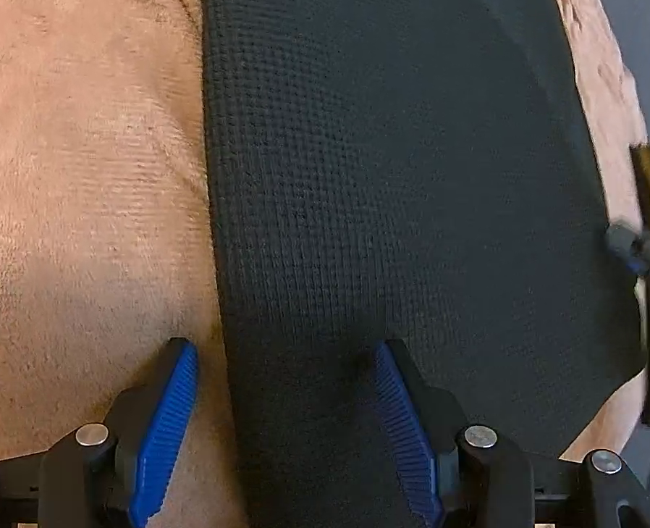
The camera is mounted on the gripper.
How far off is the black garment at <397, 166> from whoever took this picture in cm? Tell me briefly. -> The depth is 15.2 centimeters.
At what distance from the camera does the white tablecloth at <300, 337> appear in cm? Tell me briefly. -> The camera can't see the white tablecloth from here.
